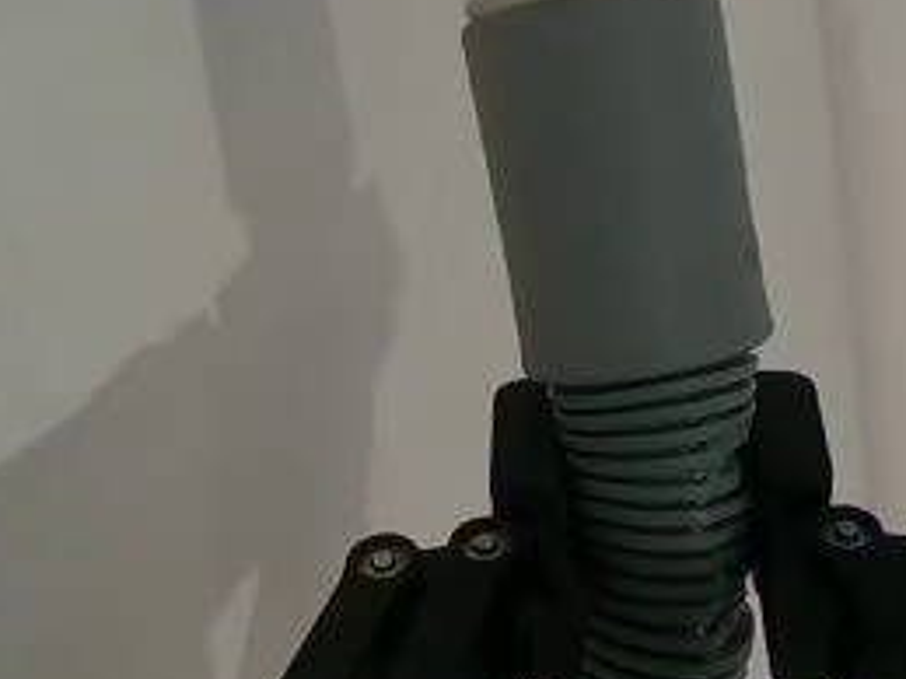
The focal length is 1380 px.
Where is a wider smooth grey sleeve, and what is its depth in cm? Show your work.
Position in the image: (606, 89)
Opposite edges: (498, 205), (743, 165)
Size in pixels = √((743 − 498)² + (205 − 165)²) = 248 px
True size ≈ 2.8 cm
Depth = focal length × true size ÷ size in pixels = 1380 × 2.8 ÷ 248 = 15.6 cm
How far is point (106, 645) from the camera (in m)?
0.159
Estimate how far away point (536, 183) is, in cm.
15.3
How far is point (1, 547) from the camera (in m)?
0.150
